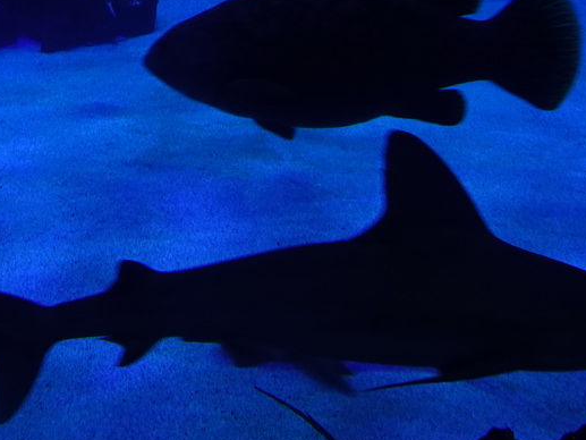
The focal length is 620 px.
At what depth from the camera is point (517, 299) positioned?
6.32 ft

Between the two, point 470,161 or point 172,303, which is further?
point 470,161

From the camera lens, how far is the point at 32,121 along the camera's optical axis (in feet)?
17.8

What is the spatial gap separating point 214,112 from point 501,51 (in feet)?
13.5

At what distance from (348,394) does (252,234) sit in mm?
1300

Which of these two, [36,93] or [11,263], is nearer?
[11,263]

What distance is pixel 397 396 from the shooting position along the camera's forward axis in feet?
10.0

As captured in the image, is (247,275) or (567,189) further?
(567,189)

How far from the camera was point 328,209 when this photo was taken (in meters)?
4.30

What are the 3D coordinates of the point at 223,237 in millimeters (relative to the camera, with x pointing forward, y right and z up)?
(3935, -443, -104)

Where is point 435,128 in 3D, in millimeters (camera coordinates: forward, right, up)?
(5708, 1258, 831)

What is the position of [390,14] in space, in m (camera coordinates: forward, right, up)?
(1.86, 0.29, 0.62)

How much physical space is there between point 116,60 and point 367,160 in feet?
11.6

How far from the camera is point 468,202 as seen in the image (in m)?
2.11

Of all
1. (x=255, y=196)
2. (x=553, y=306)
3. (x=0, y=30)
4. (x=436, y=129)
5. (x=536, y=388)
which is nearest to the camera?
(x=553, y=306)

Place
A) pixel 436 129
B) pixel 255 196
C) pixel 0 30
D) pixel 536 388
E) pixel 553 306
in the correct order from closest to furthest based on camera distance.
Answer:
1. pixel 553 306
2. pixel 536 388
3. pixel 255 196
4. pixel 436 129
5. pixel 0 30

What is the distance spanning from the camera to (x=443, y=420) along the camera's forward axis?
9.69 ft

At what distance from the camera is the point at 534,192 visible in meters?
4.76

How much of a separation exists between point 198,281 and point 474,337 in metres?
0.83

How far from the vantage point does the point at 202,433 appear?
2772 millimetres

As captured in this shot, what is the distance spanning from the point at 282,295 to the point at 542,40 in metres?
1.05

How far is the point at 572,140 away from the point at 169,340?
4131 mm

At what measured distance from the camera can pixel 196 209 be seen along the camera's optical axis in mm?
4224
